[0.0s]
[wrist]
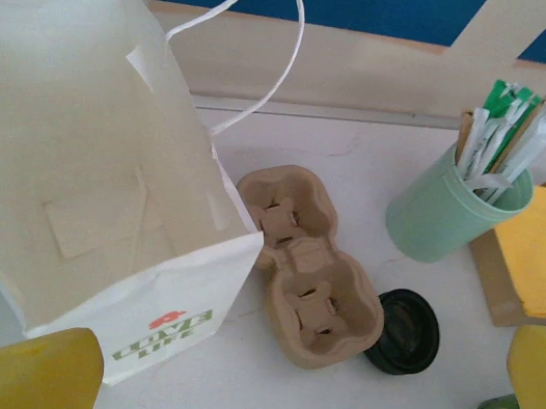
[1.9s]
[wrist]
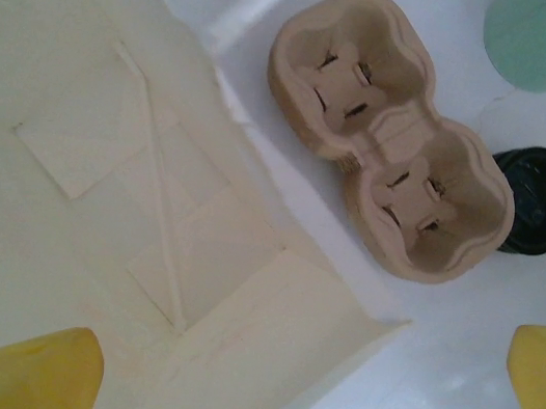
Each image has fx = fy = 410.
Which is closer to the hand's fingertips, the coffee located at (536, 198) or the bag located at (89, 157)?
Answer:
the bag
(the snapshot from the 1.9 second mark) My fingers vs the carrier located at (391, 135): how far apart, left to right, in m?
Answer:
0.061 m to the right
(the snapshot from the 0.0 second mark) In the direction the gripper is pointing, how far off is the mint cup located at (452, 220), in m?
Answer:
around 0.337 m
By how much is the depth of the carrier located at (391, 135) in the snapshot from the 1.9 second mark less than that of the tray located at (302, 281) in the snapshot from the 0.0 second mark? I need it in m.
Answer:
0.144 m
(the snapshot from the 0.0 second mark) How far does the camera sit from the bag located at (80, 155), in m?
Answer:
around 0.400 m
